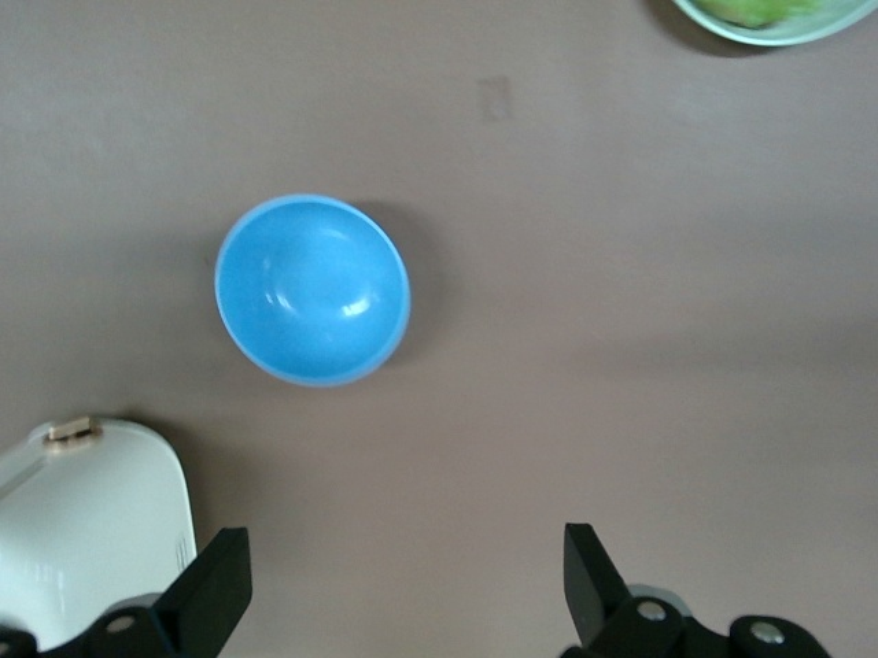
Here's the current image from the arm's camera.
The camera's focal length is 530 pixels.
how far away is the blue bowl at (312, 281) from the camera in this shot 41.1 centimeters.
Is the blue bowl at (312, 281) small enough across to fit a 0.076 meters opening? No.
